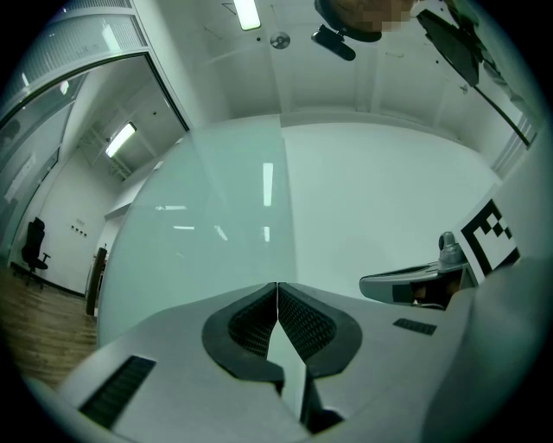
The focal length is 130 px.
- more distant of the spot at pixel (x=343, y=108) / the spot at pixel (x=194, y=122): spot at pixel (x=343, y=108)
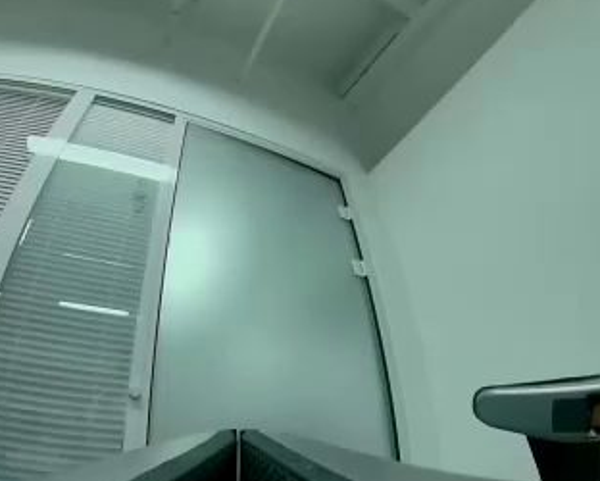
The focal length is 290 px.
- more distant of the spot at pixel (x=193, y=37) / the spot at pixel (x=231, y=237): spot at pixel (x=193, y=37)
